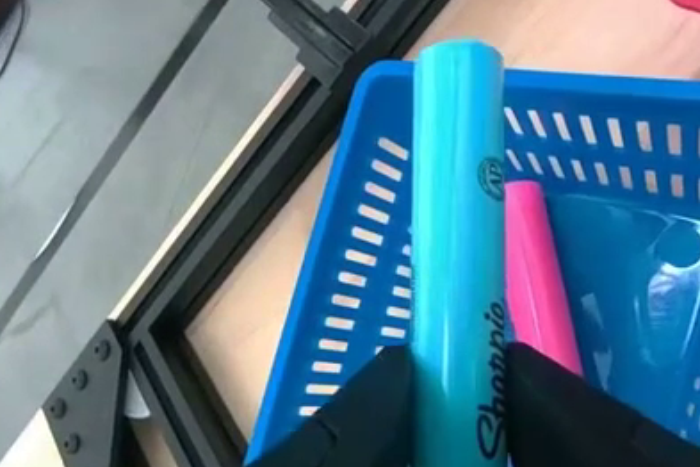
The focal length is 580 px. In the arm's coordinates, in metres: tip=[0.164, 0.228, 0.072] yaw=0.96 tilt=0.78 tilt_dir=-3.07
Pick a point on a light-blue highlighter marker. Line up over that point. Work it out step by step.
Light-blue highlighter marker: at (455, 286)
Going straight down, the gripper lands at: (461, 373)
Offset right in the picture ~ 0.008 m
Offset up in the picture ~ 0.013 m
Picture right, in the arm's axes = (cos(yaw), sin(yaw)) = (cos(0.96), sin(0.96)) = (0.574, 0.819)
Picture up, in the arm's axes = (-sin(yaw), cos(yaw)) = (-0.819, 0.574)
Move = offset right * picture right + offset up * picture up = 0.008 * (0.574, 0.819) + 0.013 * (-0.819, 0.574) = (-0.006, 0.014) m
Target = tip + move = (0.164, 0.228) + (-0.006, 0.014) = (0.158, 0.242) m
Distance to move = sqrt((-0.006)**2 + 0.014**2) = 0.015 m
Lined up already (within 0.02 m)? 0.015 < 0.02, so yes
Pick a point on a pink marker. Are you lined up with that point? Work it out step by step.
Pink marker: at (540, 286)
Going straight down, the gripper lands at: (461, 373)
Offset right in the picture ~ -0.004 m
Offset up in the picture ~ 0.028 m
Picture right, in the arm's axes = (cos(yaw), sin(yaw)) = (cos(0.96), sin(0.96)) = (0.574, 0.819)
Picture up, in the arm's axes = (-sin(yaw), cos(yaw)) = (-0.819, 0.574)
Move = offset right * picture right + offset up * picture up = -0.004 * (0.574, 0.819) + 0.028 * (-0.819, 0.574) = (-0.025, 0.013) m
Target = tip + move = (0.164, 0.228) + (-0.025, 0.013) = (0.139, 0.241) m
Distance to move = sqrt((-0.025)**2 + 0.013**2) = 0.028 m
Lined up (within 0.02 m)? 0.028 >= 0.02, so no
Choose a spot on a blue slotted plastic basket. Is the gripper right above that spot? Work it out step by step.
Blue slotted plastic basket: at (367, 252)
Going straight down, the gripper lands at: (461, 373)
Offset right in the picture ~ -0.053 m
Offset up in the picture ~ 0.041 m
Picture right, in the arm's axes = (cos(yaw), sin(yaw)) = (cos(0.96), sin(0.96)) = (0.574, 0.819)
Picture up, in the arm's axes = (-sin(yaw), cos(yaw)) = (-0.819, 0.574)
Move = offset right * picture right + offset up * picture up = -0.053 * (0.574, 0.819) + 0.041 * (-0.819, 0.574) = (-0.064, -0.020) m
Target = tip + move = (0.164, 0.228) + (-0.064, -0.020) = (0.100, 0.208) m
Distance to move = sqrt((-0.064)**2 + (-0.020)**2) = 0.067 m
Lined up (within 0.02 m)? 0.067 >= 0.02, so no
